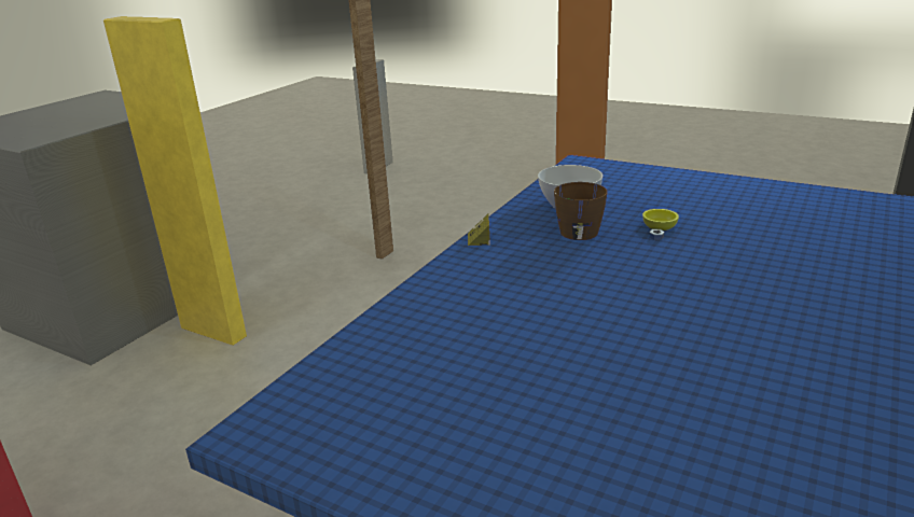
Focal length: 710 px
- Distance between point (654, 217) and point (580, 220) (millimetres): 159
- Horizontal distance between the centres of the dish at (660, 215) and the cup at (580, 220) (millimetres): 136
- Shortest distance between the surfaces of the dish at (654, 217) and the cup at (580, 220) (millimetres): 72
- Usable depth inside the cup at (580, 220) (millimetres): 71
